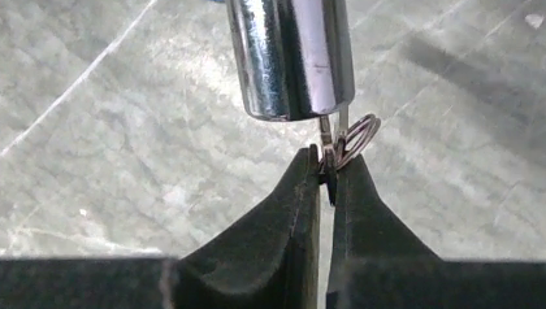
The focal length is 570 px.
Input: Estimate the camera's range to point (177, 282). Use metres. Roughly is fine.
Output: 0.04 m
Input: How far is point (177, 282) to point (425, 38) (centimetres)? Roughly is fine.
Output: 16 cm
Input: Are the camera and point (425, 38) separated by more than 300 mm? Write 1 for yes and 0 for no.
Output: 0
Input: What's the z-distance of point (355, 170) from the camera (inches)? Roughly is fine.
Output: 5 in
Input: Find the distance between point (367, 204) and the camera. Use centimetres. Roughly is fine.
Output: 10 cm
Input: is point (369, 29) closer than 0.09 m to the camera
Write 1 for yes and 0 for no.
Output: 0
